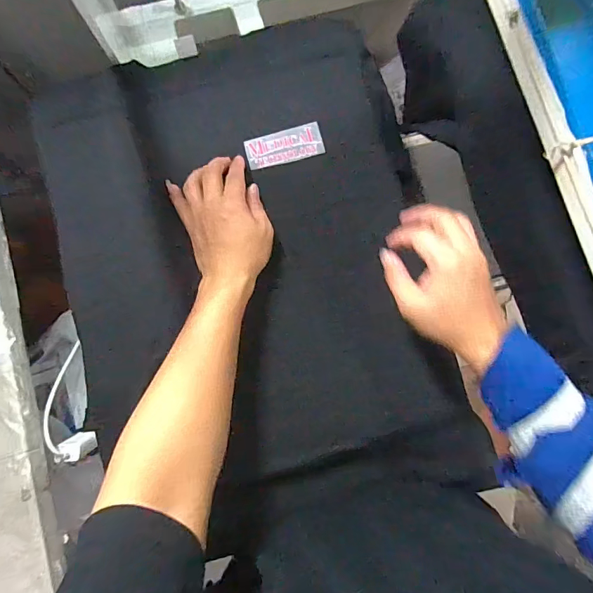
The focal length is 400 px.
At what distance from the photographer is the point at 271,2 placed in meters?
0.668

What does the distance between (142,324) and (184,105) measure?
279 mm

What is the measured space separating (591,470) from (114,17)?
32.81 inches

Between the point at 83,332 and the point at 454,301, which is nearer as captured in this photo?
the point at 454,301

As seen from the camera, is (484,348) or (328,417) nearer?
(484,348)

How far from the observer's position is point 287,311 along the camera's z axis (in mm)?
468

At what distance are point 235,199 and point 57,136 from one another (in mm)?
241

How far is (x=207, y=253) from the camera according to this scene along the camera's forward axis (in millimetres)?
424

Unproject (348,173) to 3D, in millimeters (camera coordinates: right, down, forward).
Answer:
(64, -150, 483)

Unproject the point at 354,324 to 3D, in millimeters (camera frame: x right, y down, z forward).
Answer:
(69, 33, 474)

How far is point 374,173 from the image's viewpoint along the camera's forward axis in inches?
19.05

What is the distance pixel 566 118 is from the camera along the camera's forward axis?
38.2 centimetres

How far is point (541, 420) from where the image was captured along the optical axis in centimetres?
31.8

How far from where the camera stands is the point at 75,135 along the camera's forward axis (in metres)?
0.477

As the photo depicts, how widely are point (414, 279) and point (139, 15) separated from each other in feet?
2.069

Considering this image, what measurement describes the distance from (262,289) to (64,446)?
18.40 inches

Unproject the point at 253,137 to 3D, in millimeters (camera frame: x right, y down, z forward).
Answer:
(-52, -196, 490)

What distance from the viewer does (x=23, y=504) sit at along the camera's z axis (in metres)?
0.557

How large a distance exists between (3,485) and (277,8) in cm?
85.5

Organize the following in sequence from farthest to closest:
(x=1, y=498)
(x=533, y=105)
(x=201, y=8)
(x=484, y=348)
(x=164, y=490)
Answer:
1. (x=201, y=8)
2. (x=1, y=498)
3. (x=533, y=105)
4. (x=484, y=348)
5. (x=164, y=490)

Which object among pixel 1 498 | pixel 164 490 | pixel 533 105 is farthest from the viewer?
pixel 1 498

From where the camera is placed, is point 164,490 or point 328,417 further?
point 328,417

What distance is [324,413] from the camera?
0.456 meters
